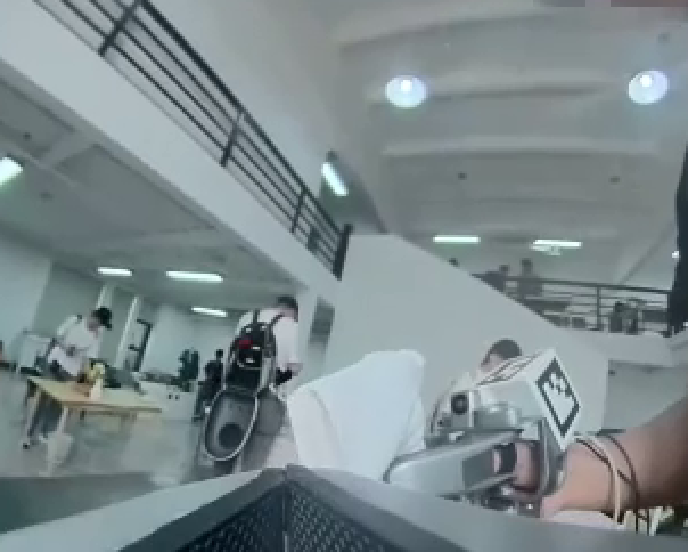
(1) Tell me the distance from the viewpoint to point (x=103, y=185).
A: 1.52 meters
B: 3.04 meters
C: 6.07 meters
Solution: B
(2) How far off is point (x=568, y=350) from whoever took this picture?
A: 7.68 meters
B: 26.05 meters
C: 4.17 meters
D: 14.14 meters
Solution: C
(3) What is the distance between point (x=518, y=489) and point (x=64, y=124), measured point to point?
A: 0.62 meters
B: 3.47 meters
C: 1.96 meters
D: 1.10 meters
Solution: B
(4) How far is point (x=194, y=101) from where the picture was taken?
A: 1.99 meters
B: 1.42 meters
C: 2.80 meters
Solution: C
(5) please estimate depth for point (x=509, y=65)
A: 4.55 meters
B: 2.70 meters
Solution: A
(6) What depth would a depth sensor at the camera report for point (x=64, y=124)?
A: 1.22 meters
B: 2.20 meters
C: 3.95 meters
D: 7.10 meters
Solution: B
